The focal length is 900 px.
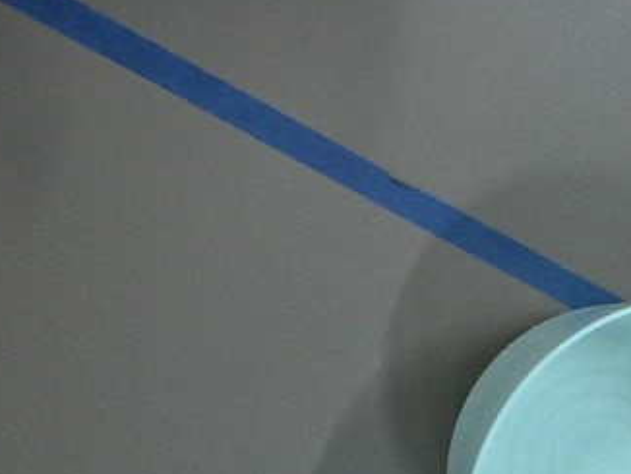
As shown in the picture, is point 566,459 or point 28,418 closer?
point 28,418

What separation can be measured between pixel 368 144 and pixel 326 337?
5.7 cm

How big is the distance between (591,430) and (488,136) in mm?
94

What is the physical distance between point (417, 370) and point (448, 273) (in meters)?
0.030

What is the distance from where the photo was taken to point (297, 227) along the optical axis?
0.256m

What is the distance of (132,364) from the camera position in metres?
0.253

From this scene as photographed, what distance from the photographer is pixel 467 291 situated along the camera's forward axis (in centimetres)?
26.6

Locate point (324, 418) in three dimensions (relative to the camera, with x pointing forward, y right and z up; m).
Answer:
(0.264, 0.003, -0.052)

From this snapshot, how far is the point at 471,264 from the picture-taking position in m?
0.265

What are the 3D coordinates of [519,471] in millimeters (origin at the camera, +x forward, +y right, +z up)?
(269, 60, -69)

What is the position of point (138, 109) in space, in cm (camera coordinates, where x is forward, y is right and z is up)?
(24.5, -4.8, 3.5)

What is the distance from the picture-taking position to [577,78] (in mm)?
264

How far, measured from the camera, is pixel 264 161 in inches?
9.94

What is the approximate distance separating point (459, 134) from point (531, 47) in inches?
1.33

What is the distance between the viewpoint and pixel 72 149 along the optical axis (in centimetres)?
24.4

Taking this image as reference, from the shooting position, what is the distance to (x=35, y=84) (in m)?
0.240

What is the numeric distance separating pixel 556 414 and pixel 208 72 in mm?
143

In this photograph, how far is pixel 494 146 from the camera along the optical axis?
0.262m

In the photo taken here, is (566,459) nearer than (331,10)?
No

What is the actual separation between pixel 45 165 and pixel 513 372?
0.446 feet
